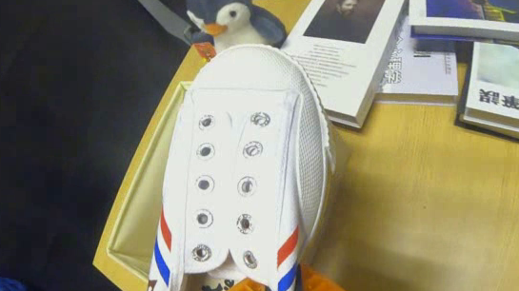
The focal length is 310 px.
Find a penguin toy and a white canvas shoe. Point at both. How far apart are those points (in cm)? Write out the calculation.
Penguin toy: at (234, 23), depth ≈ 43.9 cm
White canvas shoe: at (251, 156), depth ≈ 12.6 cm
Offset across the image ≈ 22.9 cm
Depth offset = 43.9 - 12.6 = 31.3 cm
Distance = sqrt(offset across the image^2 + depth offset^2) = sqrt(22.9^2 + 31.3^2) = 38.8 cm
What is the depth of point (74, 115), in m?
0.839
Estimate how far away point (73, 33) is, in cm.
76.4
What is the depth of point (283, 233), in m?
0.116
